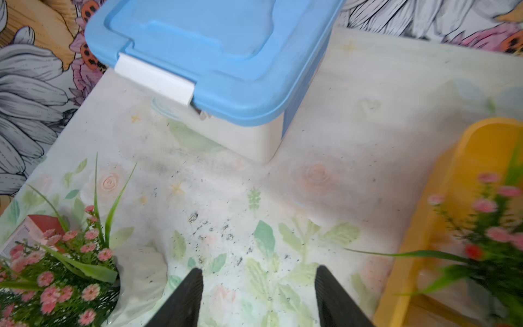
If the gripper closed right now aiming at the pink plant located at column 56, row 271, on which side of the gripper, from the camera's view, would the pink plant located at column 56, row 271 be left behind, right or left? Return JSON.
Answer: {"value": "left"}
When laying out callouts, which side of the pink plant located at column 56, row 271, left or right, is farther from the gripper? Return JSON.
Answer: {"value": "left"}
